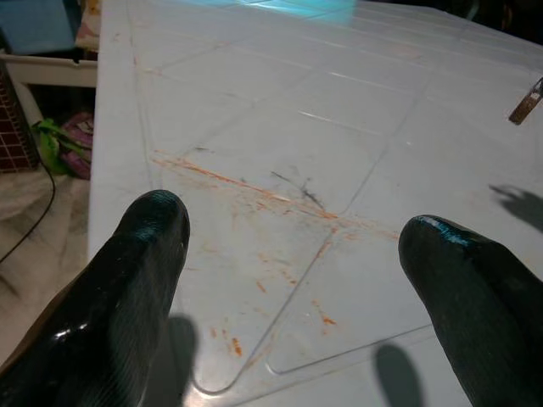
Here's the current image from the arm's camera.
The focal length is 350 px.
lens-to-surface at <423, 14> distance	721 millimetres
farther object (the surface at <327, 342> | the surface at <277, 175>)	the surface at <277, 175>
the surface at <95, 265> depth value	67 millimetres
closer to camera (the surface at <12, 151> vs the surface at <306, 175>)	the surface at <306, 175>
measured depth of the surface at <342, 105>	309 millimetres
